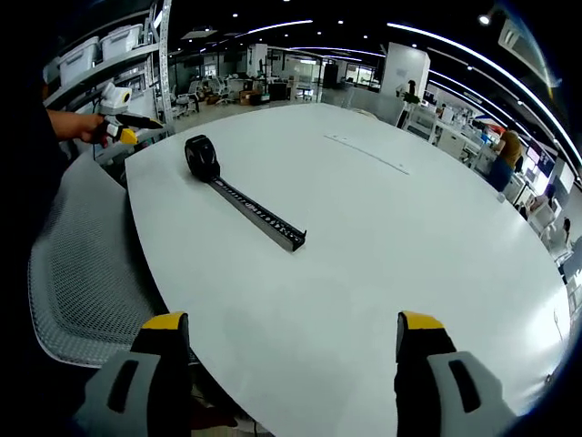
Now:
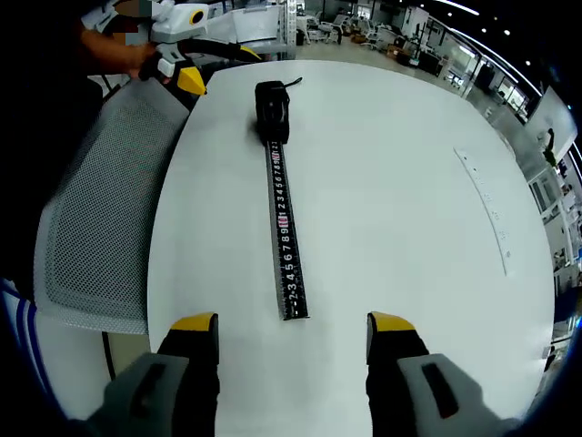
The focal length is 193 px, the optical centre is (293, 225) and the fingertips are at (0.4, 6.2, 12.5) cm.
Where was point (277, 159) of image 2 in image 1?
[224, 186]
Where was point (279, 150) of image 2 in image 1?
[220, 180]
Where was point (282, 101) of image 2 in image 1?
[210, 144]
